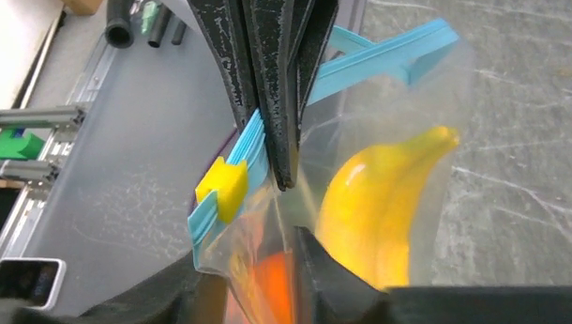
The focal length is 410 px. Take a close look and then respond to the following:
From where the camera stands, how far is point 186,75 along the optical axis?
0.715m

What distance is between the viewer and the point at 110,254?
58.6cm

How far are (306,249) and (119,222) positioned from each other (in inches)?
22.17

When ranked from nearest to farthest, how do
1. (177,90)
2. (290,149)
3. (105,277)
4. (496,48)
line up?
(290,149) < (496,48) < (105,277) < (177,90)

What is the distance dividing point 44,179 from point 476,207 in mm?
691

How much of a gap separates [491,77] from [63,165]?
2.296 ft

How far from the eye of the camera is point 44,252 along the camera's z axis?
63.8 centimetres

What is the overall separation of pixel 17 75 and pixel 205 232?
2874 millimetres

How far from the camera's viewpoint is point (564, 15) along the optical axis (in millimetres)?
513

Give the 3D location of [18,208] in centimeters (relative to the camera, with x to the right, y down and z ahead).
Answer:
(-48.4, 8.5, 71.5)

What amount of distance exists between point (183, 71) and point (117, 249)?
1.067 feet

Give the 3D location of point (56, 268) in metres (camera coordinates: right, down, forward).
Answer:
(-0.349, 0.161, 0.599)

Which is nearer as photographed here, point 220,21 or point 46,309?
point 220,21

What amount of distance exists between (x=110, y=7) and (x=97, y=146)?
0.998 ft

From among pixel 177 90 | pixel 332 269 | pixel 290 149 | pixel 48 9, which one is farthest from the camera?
pixel 48 9

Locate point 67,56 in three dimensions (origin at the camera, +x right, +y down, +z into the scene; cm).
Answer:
(-131.7, -63.2, 244.9)

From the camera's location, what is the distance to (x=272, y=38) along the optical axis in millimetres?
117

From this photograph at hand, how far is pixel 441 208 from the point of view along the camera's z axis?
1.479ft

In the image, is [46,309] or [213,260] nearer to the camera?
[213,260]

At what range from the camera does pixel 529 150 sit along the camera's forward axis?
448 millimetres

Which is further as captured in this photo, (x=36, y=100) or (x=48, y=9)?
(x=48, y=9)

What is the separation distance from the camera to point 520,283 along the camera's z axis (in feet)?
1.277

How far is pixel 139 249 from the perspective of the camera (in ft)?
1.870
